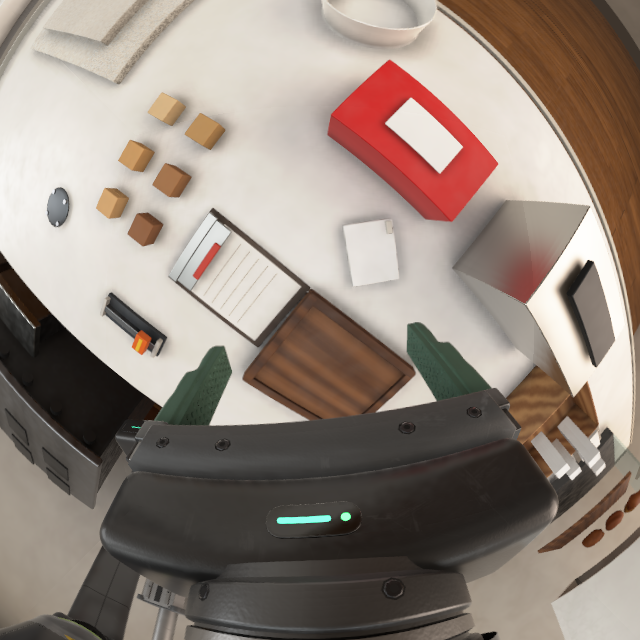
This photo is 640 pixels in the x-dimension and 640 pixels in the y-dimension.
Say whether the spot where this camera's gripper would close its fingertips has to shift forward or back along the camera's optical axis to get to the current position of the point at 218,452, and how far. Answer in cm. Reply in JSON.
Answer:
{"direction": "back", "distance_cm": 9.9}

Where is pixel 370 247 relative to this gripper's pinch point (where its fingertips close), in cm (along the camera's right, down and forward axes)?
(7.7, -12.5, 22.7)

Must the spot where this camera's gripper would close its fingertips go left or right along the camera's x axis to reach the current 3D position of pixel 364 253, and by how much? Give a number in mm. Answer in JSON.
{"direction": "right", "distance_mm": 68}

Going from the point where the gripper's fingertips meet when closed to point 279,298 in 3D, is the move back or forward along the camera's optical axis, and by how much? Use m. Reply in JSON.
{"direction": "forward", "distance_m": 0.263}

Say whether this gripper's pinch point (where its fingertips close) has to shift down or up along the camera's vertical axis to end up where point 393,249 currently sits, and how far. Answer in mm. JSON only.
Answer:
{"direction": "up", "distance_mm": 124}

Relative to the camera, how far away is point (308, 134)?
0.337 metres

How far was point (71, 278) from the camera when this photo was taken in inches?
15.70

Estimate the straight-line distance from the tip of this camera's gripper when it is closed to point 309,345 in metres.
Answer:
0.281

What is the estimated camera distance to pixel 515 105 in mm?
297

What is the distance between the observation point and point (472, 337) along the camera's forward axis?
46.8 cm

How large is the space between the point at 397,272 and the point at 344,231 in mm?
103

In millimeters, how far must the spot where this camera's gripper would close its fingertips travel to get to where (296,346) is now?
283

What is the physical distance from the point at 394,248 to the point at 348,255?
0.233 ft

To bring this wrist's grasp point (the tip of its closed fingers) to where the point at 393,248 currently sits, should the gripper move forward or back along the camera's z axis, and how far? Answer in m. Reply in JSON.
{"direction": "forward", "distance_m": 0.228}

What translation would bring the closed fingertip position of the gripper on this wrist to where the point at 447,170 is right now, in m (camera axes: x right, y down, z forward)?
(0.161, -0.204, 0.116)

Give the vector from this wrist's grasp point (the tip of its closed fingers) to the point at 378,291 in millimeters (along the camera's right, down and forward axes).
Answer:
(96, -64, 268)

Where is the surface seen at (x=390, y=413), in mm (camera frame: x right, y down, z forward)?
(20, 26, 73)

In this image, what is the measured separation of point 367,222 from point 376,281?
0.091 metres

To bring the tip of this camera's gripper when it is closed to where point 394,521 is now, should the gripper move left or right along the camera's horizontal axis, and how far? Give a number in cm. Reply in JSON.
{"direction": "right", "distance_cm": 1.6}

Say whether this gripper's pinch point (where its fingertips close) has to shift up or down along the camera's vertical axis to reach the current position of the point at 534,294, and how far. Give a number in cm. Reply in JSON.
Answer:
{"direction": "up", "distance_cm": 4.6}
